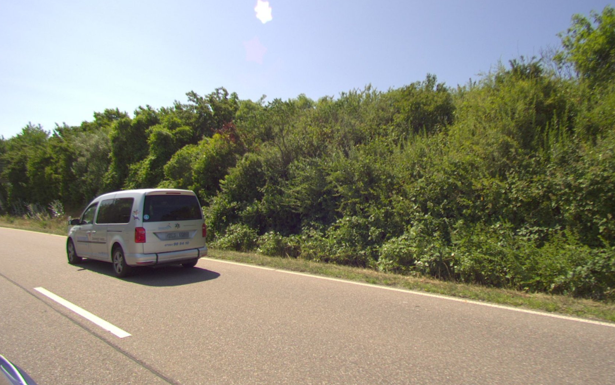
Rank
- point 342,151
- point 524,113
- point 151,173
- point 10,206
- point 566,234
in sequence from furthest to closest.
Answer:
point 10,206 → point 151,173 → point 342,151 → point 524,113 → point 566,234

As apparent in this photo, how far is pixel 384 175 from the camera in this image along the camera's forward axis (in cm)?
1114

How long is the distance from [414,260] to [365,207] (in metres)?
2.57

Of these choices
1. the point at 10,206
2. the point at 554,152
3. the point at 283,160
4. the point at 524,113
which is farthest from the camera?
the point at 10,206

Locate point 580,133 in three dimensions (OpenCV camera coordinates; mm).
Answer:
(6816, -1424, 9058)

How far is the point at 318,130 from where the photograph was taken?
44.7 feet

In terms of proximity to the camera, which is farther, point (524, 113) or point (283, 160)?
point (283, 160)

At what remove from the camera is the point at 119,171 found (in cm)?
2628

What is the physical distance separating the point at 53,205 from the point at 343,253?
33.6 meters

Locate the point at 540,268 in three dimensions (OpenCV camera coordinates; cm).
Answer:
(457, 145, 710)

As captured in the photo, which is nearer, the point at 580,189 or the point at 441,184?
the point at 580,189

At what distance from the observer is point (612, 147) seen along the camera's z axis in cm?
776

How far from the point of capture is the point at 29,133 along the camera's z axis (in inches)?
2158

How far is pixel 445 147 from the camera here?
37.5 ft

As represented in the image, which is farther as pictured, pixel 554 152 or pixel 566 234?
pixel 554 152

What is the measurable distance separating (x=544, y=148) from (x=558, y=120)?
5.16ft

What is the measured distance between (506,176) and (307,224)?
600 centimetres

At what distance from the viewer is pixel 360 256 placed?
9.92 meters

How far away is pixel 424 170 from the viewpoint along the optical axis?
1055 cm

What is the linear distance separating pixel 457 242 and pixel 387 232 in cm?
208

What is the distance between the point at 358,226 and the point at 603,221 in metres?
5.73

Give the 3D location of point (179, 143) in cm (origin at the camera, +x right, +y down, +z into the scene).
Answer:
(-906, -338, 2644)

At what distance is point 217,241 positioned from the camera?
253 inches
